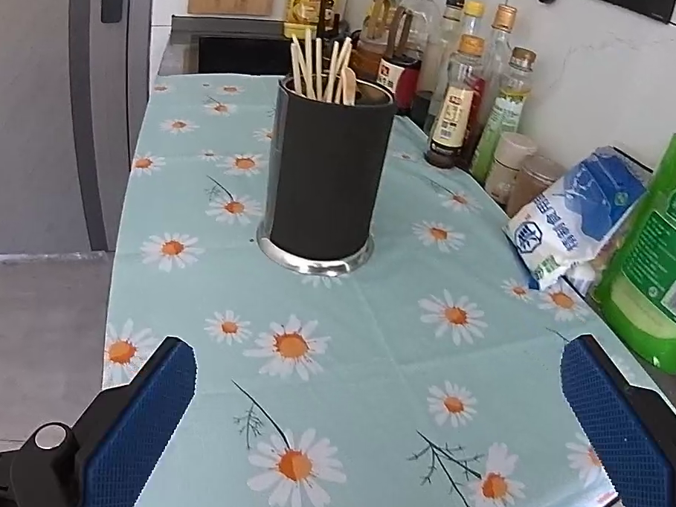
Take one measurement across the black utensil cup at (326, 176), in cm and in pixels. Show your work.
Real size ≈ 10.0 cm
Endpoints: (268, 168), (378, 184)
Size in pixels = √((378 - 268)² + (184 - 168)²) = 111 px
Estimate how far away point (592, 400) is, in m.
0.092
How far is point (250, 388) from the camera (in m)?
0.302
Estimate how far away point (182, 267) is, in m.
0.390
